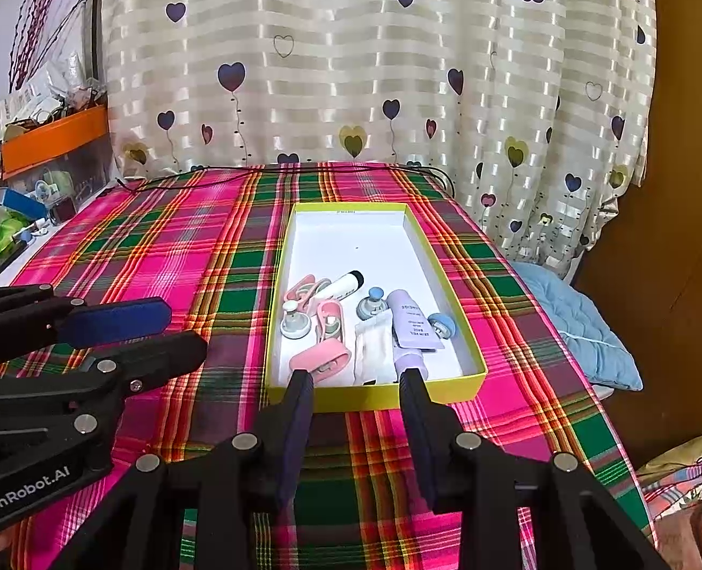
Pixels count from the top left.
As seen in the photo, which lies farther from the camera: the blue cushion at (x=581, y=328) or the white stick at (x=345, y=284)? blue cushion
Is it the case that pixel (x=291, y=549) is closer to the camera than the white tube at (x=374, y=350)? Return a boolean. true
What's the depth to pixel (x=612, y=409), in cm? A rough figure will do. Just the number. 61
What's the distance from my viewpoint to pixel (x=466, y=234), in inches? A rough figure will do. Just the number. 17
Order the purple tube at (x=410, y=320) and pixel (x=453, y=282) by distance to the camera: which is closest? purple tube at (x=410, y=320)
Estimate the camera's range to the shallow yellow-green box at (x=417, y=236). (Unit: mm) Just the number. 380
